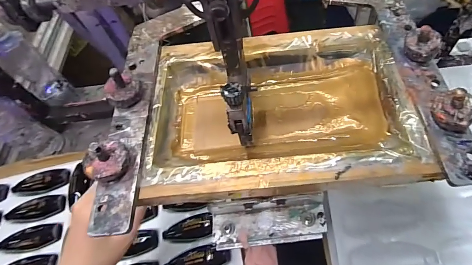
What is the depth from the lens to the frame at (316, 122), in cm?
27.5
